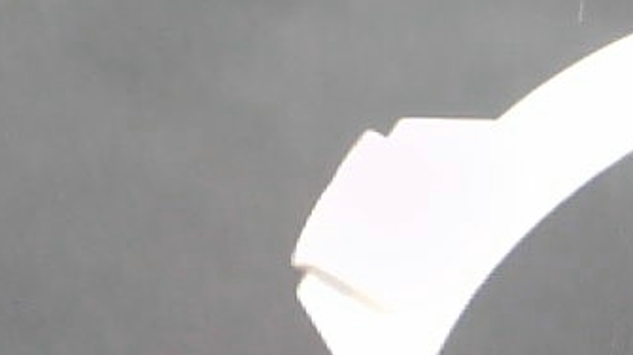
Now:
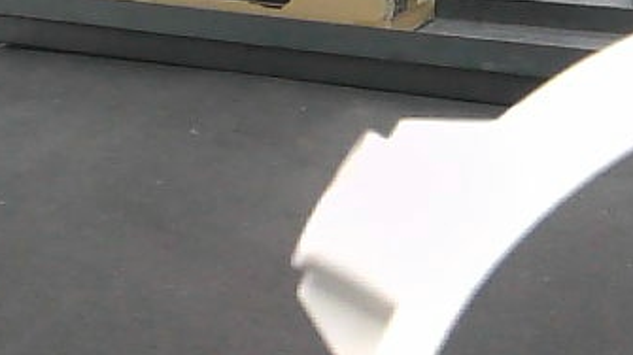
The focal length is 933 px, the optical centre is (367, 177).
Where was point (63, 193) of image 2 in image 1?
[28, 40]
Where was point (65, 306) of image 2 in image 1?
[33, 164]
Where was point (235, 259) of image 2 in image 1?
[215, 115]
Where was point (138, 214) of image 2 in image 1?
[110, 64]
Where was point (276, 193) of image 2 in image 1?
[259, 43]
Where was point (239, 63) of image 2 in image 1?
out of view
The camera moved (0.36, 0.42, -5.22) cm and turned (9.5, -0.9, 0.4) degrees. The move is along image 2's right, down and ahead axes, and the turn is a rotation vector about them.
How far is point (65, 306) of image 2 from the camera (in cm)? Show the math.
Same point in image 1: (33, 164)
Lens distortion: small
Corrected for the turn = (33, 164) rotated by (-9.5, 0.9, -0.4) degrees = (46, 322)
Shift in x = 46 - 65 = -19 px
Pixels from centre = 46 - 367 = -321 px
Depth = (focal length * move right - pixels from centre * move ahead) / shift = (933 * 0.36 - (-321) * (-5.22)) / (-19) = (335.88 - 1675.62) / (-19) = -1339.74 / (-19) = 70.5 cm
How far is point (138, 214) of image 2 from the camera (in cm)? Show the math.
Same point in image 1: (110, 64)
Lens distortion: small
Corrected for the turn = (110, 64) rotated by (-9.5, 0.9, -0.4) degrees = (127, 221)
Shift in x = 127 - 138 = -11 px
Pixels from centre = 127 - 367 = -240 px
Depth = (focal length * move right - pixels from centre * move ahead) / shift = (933 * 0.36 - (-240) * (-5.22)) / (-11) = (335.88 - 1252.8) / (-11) = -916.92 / (-11) = 83.4 cm
